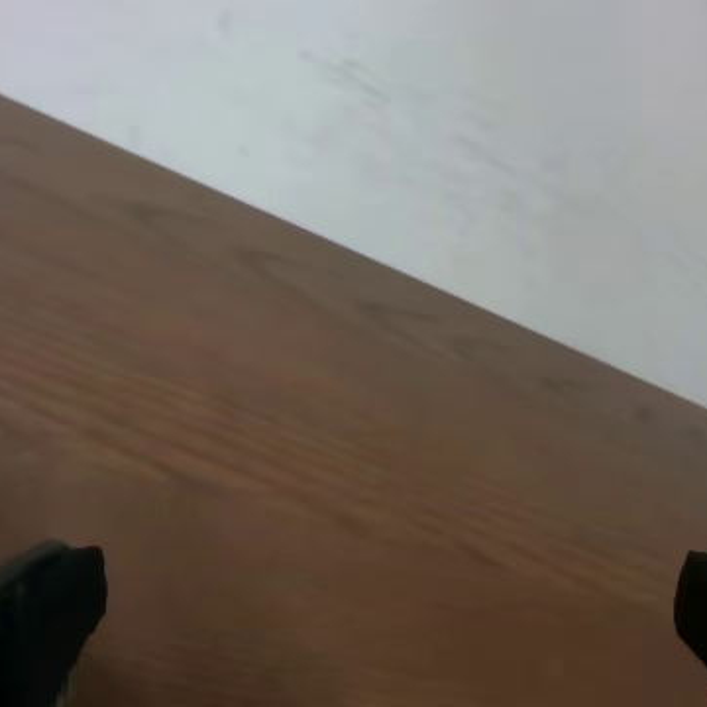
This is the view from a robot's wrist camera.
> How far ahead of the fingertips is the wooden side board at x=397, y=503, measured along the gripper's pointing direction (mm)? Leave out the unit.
227
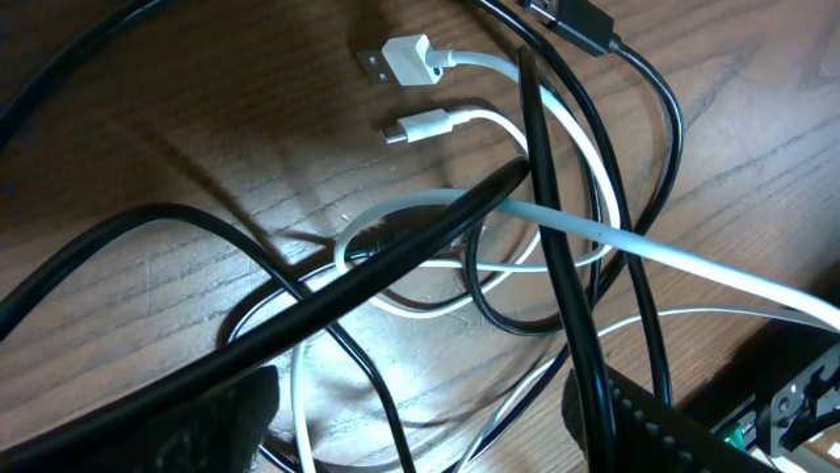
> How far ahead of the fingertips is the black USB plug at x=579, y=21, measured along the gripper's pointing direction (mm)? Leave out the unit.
98
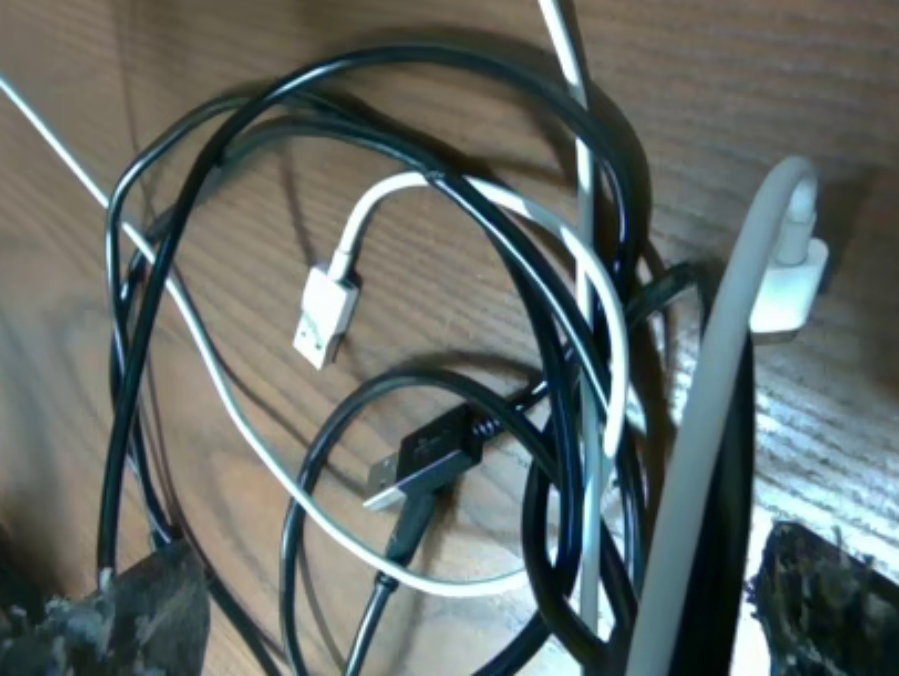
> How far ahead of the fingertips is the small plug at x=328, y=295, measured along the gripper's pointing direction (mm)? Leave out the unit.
106
